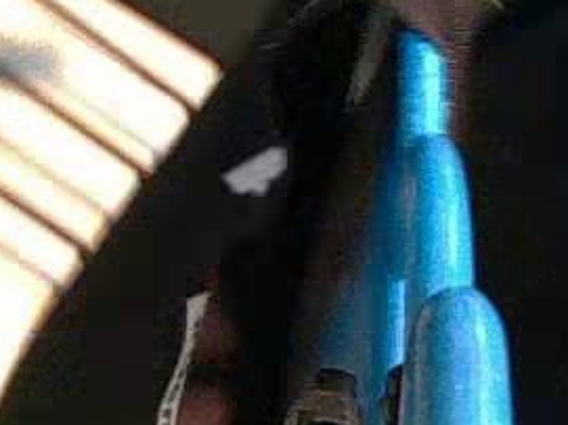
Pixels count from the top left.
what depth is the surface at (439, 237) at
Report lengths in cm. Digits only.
10.6
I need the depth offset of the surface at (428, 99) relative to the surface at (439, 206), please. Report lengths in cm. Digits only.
2.5
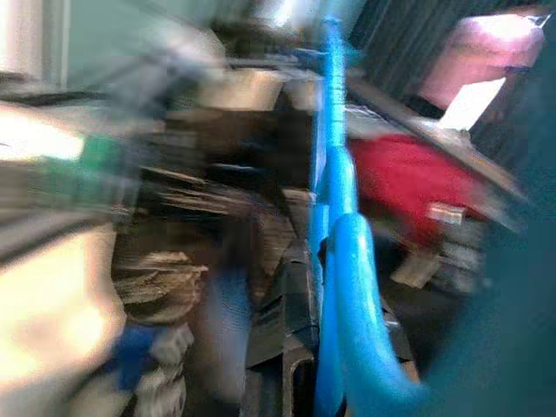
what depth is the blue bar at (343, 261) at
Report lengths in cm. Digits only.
5.6
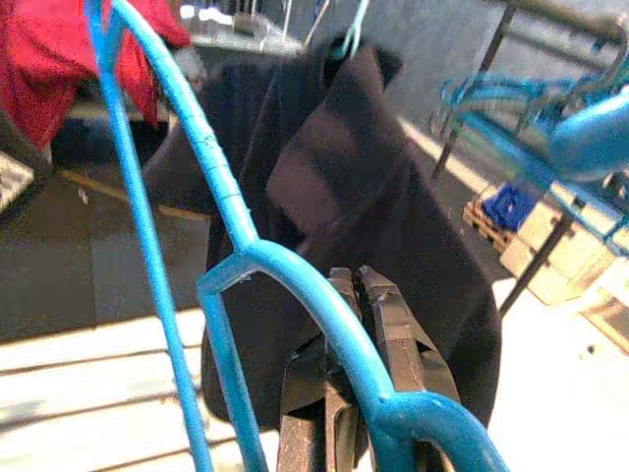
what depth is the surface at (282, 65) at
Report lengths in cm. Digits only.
34.3
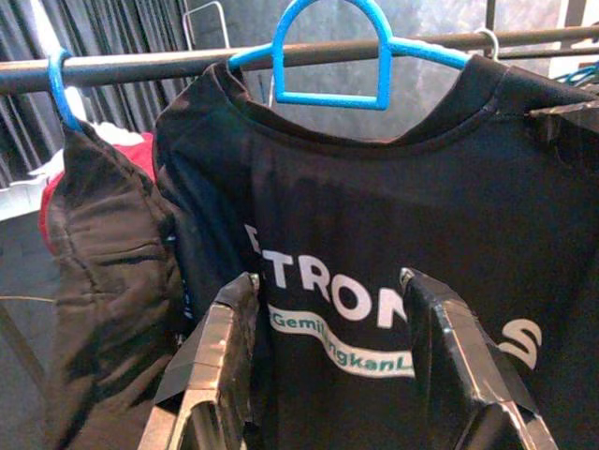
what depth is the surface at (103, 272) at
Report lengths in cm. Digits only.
22.6
